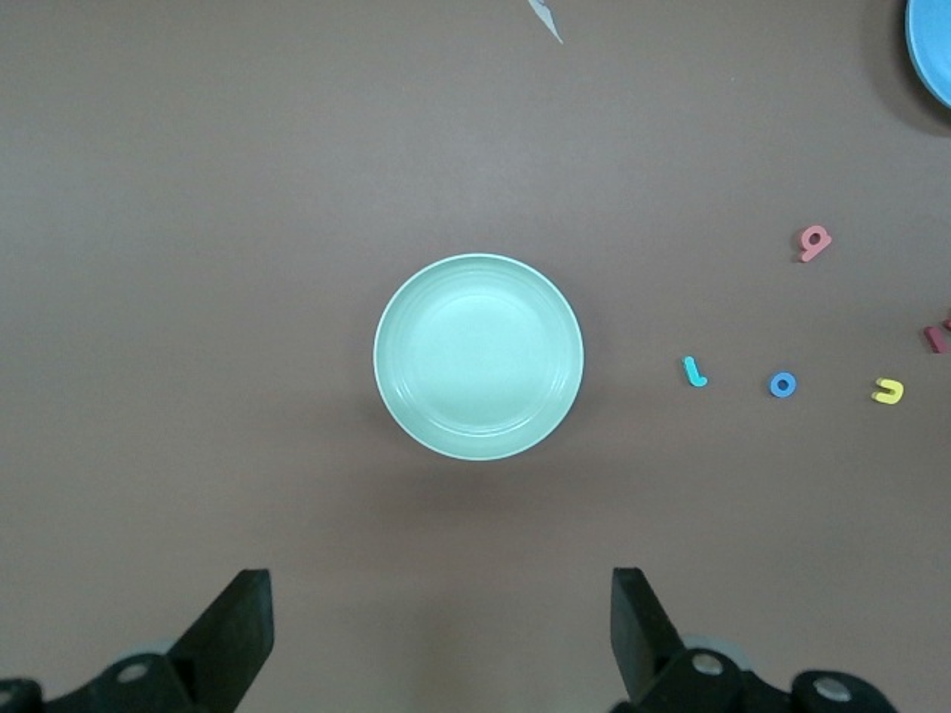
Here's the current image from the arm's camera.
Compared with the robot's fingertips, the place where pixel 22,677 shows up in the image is lower.
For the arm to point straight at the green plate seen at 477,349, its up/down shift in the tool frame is 40 mm up.
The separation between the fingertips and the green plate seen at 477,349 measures 406 mm.
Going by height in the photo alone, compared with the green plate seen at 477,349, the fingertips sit lower.
